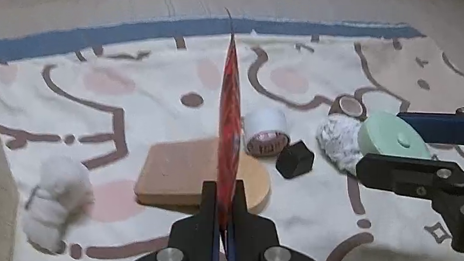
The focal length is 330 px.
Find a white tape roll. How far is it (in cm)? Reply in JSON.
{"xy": [266, 132], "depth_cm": 30.0}
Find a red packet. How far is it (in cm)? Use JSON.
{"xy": [224, 181], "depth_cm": 10.3}
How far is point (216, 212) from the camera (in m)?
0.103
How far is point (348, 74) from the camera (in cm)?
43.4
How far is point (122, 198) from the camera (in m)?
0.270
